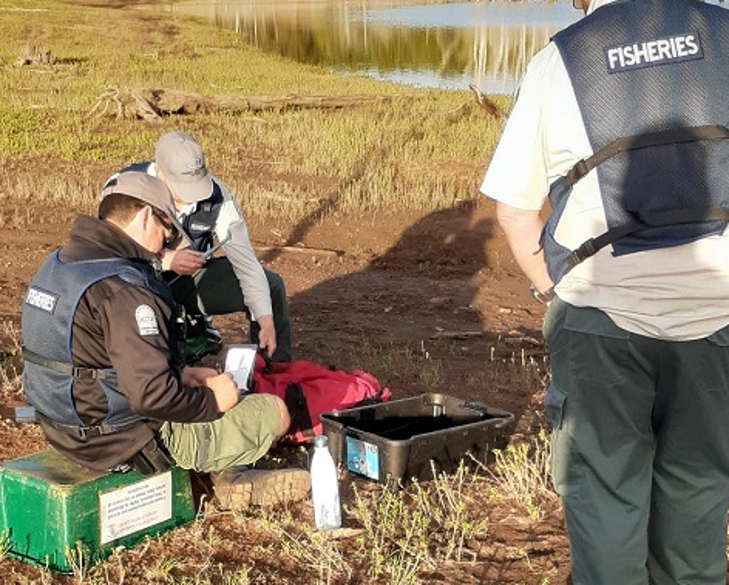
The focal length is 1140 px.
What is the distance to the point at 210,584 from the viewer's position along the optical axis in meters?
3.92

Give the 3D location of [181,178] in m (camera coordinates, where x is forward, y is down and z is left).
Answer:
(5.69, -0.57, 0.91)

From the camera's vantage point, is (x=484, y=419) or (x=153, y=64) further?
(x=153, y=64)

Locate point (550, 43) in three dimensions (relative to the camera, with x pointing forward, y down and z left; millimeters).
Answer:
(3048, -675, -506)

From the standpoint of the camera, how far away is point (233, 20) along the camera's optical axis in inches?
2001

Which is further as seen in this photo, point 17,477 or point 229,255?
point 229,255

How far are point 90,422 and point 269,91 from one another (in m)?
18.7

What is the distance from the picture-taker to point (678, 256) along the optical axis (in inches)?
118

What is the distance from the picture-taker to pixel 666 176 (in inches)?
116

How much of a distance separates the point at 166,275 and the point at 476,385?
82.8 inches

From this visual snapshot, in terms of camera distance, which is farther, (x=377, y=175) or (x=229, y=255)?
(x=377, y=175)

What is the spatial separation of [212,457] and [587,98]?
233 cm

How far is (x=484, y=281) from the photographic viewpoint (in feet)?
34.8

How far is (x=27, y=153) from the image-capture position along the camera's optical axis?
14.7m

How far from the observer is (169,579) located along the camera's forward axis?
393cm

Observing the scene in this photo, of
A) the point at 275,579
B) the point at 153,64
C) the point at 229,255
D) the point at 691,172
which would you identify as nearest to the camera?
the point at 691,172

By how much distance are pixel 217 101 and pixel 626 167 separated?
16191mm

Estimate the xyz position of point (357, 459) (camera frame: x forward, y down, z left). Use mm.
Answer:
(4839, 692, 28)

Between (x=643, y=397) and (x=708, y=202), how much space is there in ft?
1.84

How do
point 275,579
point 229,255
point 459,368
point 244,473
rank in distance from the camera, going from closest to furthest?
point 275,579
point 244,473
point 229,255
point 459,368

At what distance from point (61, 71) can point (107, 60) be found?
2814 mm

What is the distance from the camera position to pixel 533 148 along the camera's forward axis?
3.05 m

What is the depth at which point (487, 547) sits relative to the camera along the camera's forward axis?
4.19 metres
